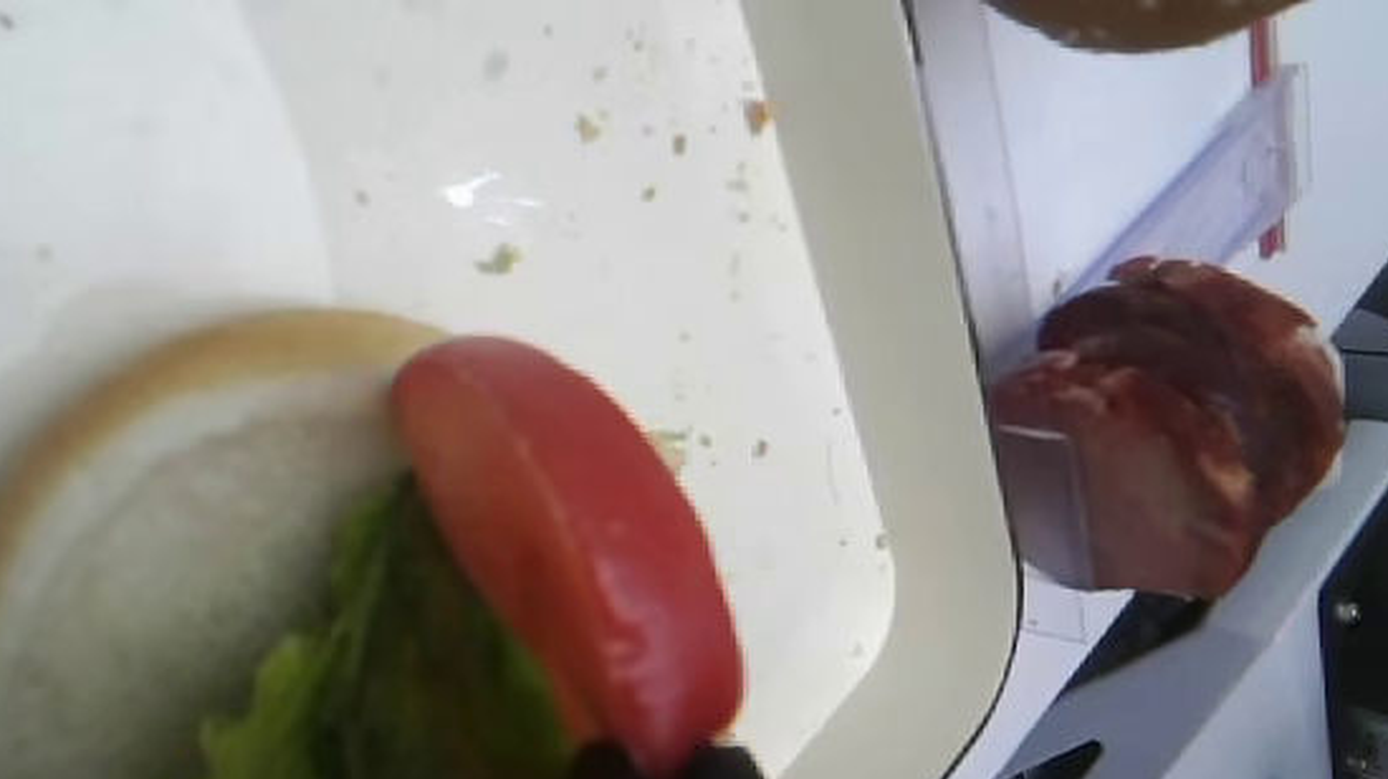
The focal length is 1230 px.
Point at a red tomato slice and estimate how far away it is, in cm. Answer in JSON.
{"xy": [567, 545], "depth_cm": 11.2}
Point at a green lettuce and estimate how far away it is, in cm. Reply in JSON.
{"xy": [352, 757], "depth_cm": 13.3}
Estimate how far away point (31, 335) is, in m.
0.132
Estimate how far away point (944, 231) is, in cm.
20.4
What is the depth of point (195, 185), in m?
0.141
